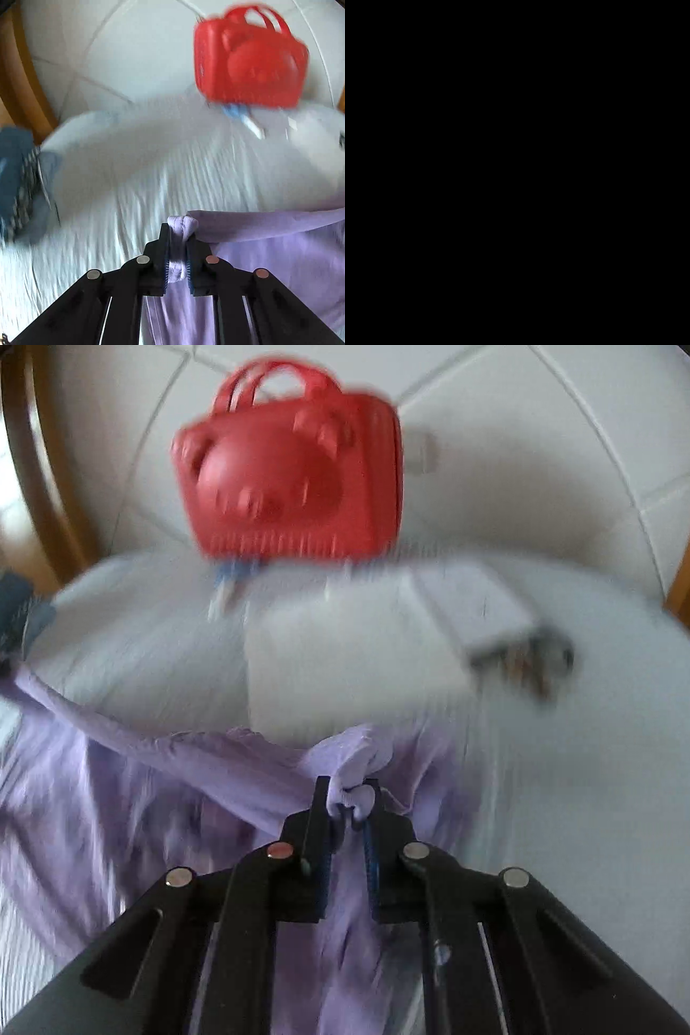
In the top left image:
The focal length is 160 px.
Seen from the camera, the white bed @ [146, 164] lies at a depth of 28 centimetres.
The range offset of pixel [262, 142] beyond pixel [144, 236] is 9 centimetres.
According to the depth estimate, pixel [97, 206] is 24 centimetres from the camera.
